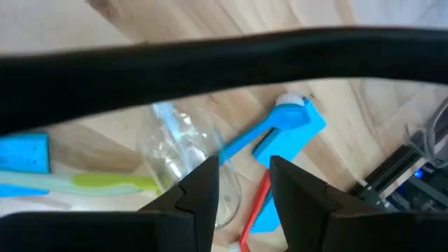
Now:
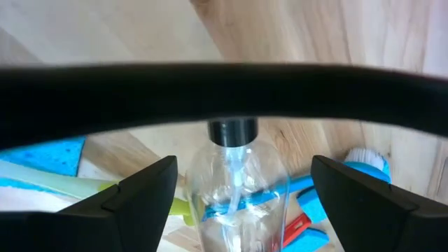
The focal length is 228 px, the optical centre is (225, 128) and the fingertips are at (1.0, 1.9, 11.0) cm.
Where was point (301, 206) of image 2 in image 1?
[257, 158]
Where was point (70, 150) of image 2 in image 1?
[37, 148]
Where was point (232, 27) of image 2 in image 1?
[132, 19]
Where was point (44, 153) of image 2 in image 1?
[15, 156]
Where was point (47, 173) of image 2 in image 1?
[28, 174]
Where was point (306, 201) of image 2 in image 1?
[261, 151]
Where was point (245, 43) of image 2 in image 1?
[146, 29]
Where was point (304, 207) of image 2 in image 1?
[259, 157]
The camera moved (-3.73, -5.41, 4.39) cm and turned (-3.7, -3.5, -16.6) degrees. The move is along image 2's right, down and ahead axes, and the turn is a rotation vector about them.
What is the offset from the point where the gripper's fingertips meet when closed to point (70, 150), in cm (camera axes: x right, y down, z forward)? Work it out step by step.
Same point in image 1: (37, 148)
Lens distortion: small
With the camera's turn undone = (37, 148) rotated by (3.7, 3.5, 16.6) degrees = (63, 83)
Shift in y = 83 - 150 = -67 px
Pixels from centre = 83 - 128 = -45 px
Depth = (focal length * move down - pixels from centre * move ahead) / shift = (228 * (-5.41) - (-45) * 4.39) / (-67) = (-1233.48 - (-197.55)) / (-67) = -1035.93 / (-67) = 15.5 cm
Right of the camera = (x - centre x) * depth / focal length = (70 - 225) * 15.5 / 228 = -10.5 cm
Down from the camera = (y - centre y) * depth / focal length = (150 - 128) * 15.5 / 228 = 1.5 cm
From the fingertips = (right, down, depth) - fingertips = (-10.5, 1.5, 15.5) - (1.0, 1.9, 11.0) = (-11.5, -0.4, 4.5) cm
Would closing now pinch that exact spot? no
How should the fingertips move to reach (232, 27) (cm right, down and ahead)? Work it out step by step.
Same point in image 1: (132, 19)
Lens distortion: small
With the camera's turn undone = (132, 19) rotated by (3.7, 3.5, 16.6) degrees = (182, -18)
Shift in x = 182 - 232 = -50 px
Pixels from centre = 182 - 225 = -43 px
Depth = (focal length * move right - pixels from centre * move ahead) / shift = (228 * (-3.73) - (-43) * 4.39) / (-50) = (-850.44 - (-188.77)) / (-50) = -661.67 / (-50) = 13.2 cm
Right of the camera = (x - centre x) * depth / focal length = (232 - 225) * 13.2 / 228 = 0.4 cm
Down from the camera = (y - centre y) * depth / focal length = (27 - 128) * 13.2 / 228 = -5.8 cm
From the fingertips = (right, down, depth) - fingertips = (0.4, -5.8, 13.2) - (1.0, 1.9, 11.0) = (-0.6, -7.7, 2.2) cm
Would closing now pinch that exact spot? no
